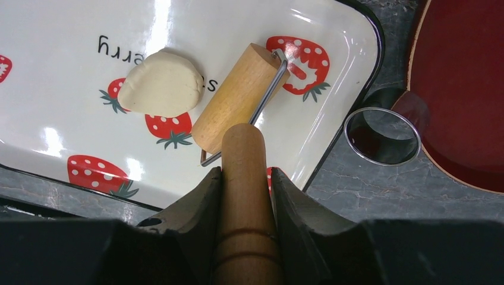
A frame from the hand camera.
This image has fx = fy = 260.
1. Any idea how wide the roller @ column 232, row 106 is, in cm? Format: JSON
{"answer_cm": 3.4}
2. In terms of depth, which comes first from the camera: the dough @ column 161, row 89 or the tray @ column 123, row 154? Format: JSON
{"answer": "dough"}
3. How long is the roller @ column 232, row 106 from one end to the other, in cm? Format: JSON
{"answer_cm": 9.9}
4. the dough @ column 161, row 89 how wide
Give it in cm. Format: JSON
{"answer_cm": 6.4}
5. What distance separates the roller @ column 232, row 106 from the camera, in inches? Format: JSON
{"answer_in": 8.1}
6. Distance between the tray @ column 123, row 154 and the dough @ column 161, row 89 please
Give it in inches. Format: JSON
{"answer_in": 3.8}
